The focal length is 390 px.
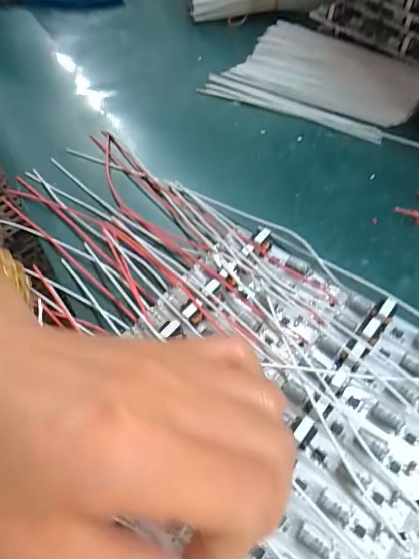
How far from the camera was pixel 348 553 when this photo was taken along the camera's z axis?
146mm

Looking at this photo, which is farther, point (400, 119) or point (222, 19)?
point (222, 19)

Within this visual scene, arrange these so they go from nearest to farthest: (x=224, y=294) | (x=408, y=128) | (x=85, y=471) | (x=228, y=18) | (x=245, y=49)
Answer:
(x=85, y=471), (x=224, y=294), (x=408, y=128), (x=245, y=49), (x=228, y=18)

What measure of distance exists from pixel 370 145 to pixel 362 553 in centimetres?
24.3

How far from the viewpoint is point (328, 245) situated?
0.231 meters

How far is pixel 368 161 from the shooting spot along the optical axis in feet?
0.879

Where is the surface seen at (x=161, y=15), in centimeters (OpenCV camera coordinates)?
(-4.3, -23.4, 36.3)

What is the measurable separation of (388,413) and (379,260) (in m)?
0.091

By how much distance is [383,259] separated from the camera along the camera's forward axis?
0.223 m

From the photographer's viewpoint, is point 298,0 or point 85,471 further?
point 298,0

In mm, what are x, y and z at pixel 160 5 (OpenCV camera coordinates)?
(-44, -243, 365)

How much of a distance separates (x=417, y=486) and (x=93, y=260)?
195 millimetres

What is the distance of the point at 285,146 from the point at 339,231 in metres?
0.078

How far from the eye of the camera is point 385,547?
0.483 feet

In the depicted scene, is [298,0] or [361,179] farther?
[298,0]

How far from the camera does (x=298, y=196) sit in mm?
252

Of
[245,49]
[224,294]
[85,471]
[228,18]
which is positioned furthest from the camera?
[228,18]

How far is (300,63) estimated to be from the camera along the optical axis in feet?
1.039

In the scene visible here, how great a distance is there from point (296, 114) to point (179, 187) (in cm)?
11.1

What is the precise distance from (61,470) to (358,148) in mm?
267

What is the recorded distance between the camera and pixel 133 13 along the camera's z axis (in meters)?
0.376

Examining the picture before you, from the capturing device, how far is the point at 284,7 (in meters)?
0.362

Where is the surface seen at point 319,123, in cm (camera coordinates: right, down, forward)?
(8.0, -11.3, 29.0)
